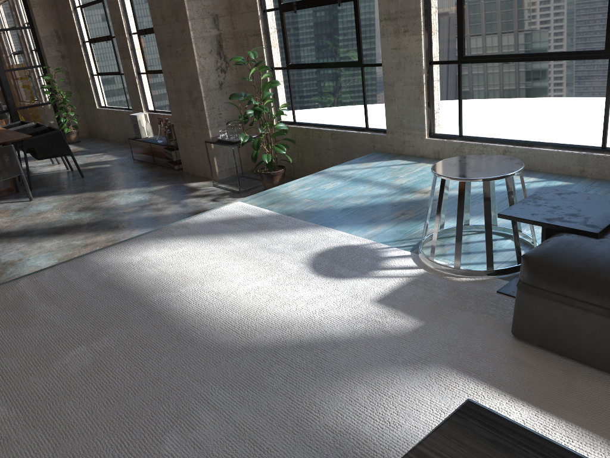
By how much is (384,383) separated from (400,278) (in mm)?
830

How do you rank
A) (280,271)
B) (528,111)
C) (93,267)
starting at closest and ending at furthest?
1. (280,271)
2. (93,267)
3. (528,111)

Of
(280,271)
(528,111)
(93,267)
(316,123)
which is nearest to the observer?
(280,271)

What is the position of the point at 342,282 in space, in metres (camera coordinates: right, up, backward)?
(0.19, -0.27, -2.69)

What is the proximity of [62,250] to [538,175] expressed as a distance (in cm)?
420

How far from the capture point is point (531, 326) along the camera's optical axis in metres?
1.99

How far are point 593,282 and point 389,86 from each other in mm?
3408

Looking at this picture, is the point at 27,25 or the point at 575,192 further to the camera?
the point at 27,25

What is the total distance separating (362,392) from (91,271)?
2.06 metres

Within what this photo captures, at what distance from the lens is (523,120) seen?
13.3ft

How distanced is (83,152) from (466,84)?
760 centimetres

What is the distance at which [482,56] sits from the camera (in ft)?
13.6

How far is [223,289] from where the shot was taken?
278cm

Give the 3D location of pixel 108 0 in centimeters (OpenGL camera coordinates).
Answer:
(-326, 377, -875)

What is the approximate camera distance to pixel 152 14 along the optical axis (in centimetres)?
659

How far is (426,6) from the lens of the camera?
171 inches

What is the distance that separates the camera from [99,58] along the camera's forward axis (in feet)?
32.9

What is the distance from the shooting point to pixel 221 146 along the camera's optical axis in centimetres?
662

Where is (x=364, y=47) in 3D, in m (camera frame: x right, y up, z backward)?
(0.57, 1.72, -5.01)

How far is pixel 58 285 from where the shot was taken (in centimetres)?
310

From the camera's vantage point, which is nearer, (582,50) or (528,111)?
(582,50)

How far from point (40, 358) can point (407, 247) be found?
6.38 feet

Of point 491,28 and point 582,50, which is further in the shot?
point 491,28
